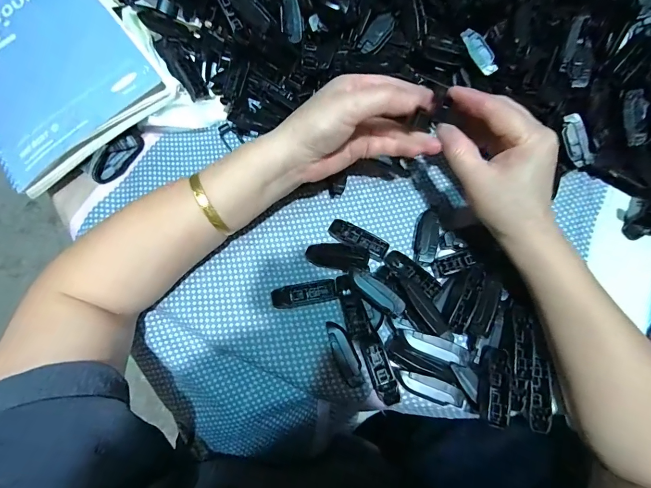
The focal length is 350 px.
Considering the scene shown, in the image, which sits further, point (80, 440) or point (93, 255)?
point (93, 255)

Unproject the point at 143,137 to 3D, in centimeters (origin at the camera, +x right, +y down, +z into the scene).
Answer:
(-18.8, -11.0, 36.3)

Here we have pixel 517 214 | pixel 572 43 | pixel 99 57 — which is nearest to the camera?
pixel 517 214

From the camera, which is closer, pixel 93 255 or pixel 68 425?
pixel 68 425

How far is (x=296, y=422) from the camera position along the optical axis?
363mm

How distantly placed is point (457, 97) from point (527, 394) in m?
0.234

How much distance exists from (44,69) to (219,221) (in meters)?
0.354

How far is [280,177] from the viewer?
262mm

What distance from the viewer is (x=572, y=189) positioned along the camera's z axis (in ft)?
1.131

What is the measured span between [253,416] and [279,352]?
0.218 feet

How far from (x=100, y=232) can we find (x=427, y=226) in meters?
0.268

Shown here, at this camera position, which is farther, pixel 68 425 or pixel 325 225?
pixel 325 225

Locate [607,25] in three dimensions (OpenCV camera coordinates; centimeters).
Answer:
(25.0, -19.4, 31.2)

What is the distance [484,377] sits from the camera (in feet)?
0.898

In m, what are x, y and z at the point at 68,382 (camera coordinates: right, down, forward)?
(-0.158, 0.085, 0.215)

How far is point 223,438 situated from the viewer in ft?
1.130

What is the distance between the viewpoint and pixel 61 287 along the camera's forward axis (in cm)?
25.6

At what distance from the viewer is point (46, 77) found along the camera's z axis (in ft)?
1.396

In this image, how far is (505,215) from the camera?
0.813 ft

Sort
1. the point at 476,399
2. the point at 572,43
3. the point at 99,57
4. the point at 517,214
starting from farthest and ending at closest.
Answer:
the point at 99,57 → the point at 572,43 → the point at 476,399 → the point at 517,214

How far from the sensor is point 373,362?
0.289 meters

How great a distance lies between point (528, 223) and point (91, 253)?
0.319 m

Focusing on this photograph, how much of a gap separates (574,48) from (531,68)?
0.039 m
